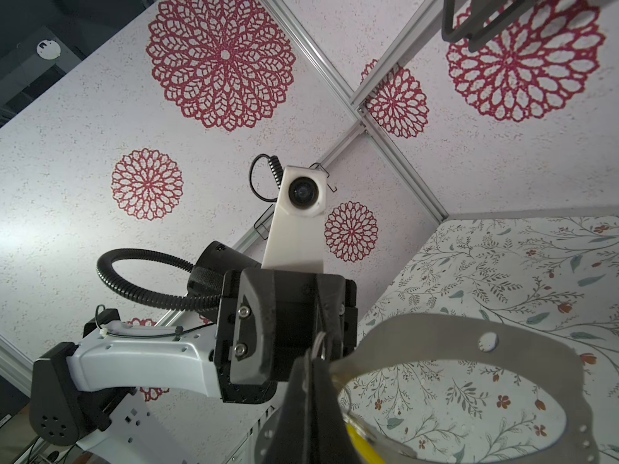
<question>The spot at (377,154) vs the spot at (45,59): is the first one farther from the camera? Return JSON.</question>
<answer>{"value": false}</answer>
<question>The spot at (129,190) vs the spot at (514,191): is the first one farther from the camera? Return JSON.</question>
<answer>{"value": true}</answer>
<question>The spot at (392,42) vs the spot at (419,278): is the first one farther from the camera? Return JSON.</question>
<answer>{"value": false}</answer>
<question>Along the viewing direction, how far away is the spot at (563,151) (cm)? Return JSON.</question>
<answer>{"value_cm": 43.3}</answer>
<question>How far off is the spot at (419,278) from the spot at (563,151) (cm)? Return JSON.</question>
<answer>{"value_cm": 35.8}</answer>
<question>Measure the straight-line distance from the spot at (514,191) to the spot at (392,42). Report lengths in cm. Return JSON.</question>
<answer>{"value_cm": 39.1}</answer>
